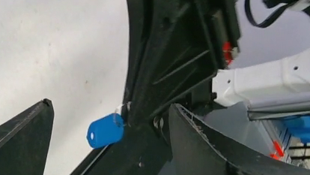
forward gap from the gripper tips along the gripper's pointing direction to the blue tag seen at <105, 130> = 1.2 inches
